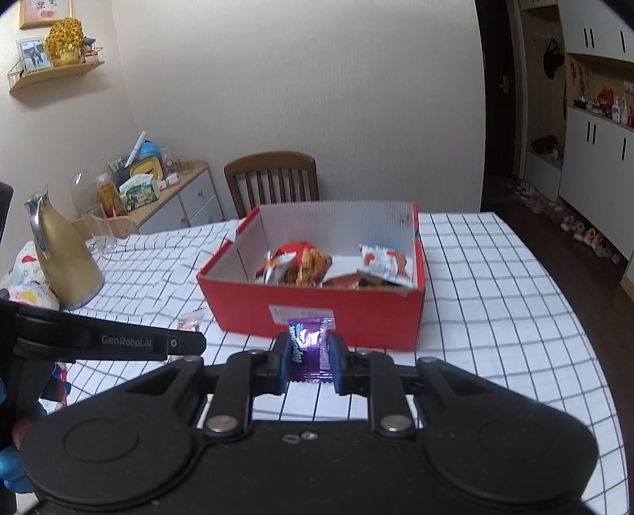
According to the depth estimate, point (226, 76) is 101.0 centimeters from the camera.
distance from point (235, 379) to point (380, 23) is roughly 127.4 centimeters
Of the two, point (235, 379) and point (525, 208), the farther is point (525, 208).
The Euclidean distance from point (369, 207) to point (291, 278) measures 17.1 centimeters.
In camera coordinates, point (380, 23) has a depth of 82.1 centimeters.
